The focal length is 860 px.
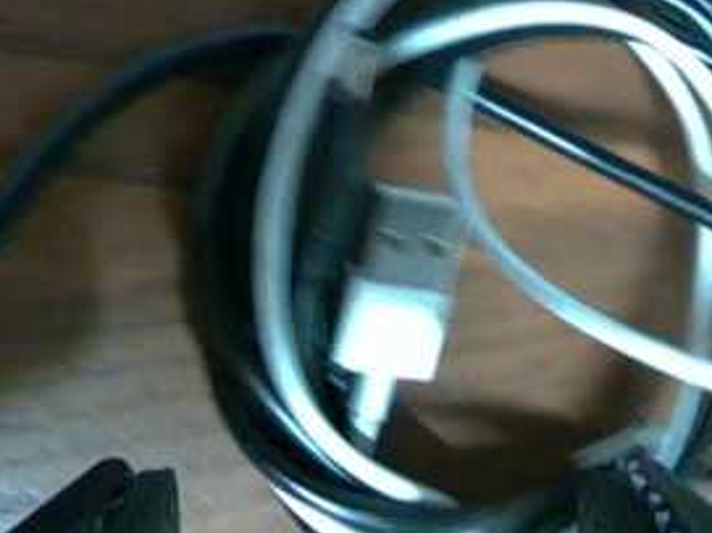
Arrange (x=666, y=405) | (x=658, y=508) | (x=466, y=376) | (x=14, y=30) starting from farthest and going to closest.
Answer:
(x=666, y=405)
(x=466, y=376)
(x=14, y=30)
(x=658, y=508)

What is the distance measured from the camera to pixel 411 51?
12.3cm

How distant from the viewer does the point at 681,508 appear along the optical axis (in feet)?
0.251

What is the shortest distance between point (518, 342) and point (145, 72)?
8.4cm

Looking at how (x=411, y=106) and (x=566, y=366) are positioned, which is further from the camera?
(x=566, y=366)

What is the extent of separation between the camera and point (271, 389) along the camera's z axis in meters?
0.119

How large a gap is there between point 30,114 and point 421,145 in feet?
0.202

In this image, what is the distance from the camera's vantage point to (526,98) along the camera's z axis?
151 mm

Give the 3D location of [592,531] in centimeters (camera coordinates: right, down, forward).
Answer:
(2.2, 2.5, 8.1)

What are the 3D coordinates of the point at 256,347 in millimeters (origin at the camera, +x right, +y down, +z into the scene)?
(-14, 11, 119)

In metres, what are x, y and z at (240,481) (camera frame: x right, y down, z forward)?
(-0.017, 0.033, 0.134)

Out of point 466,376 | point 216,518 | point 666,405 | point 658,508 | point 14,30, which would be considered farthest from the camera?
point 666,405

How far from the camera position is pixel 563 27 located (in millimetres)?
130

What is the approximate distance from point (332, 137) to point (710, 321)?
10.6 centimetres

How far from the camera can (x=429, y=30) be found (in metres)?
0.122

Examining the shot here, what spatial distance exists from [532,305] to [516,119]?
0.125ft

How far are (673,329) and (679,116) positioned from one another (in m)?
0.048

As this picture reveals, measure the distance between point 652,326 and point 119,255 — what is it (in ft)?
0.372

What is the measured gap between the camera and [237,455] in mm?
133

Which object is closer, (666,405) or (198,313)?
(198,313)

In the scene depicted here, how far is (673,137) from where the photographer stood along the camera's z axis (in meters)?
0.173

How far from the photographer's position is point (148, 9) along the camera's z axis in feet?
0.376

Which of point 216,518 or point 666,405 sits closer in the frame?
point 216,518
